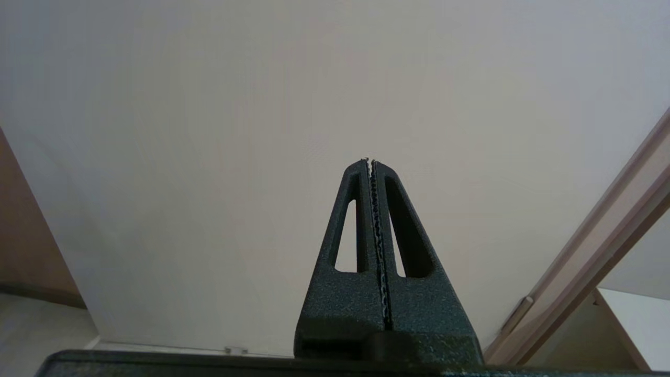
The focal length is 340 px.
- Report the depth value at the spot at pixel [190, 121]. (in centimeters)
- 48.3cm.
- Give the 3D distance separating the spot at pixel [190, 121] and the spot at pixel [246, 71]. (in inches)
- 4.6in.
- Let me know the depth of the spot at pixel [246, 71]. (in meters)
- 0.435m.
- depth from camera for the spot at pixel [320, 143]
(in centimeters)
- 49.4cm.
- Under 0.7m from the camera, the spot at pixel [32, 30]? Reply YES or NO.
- YES.
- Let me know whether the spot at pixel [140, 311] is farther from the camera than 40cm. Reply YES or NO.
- YES.
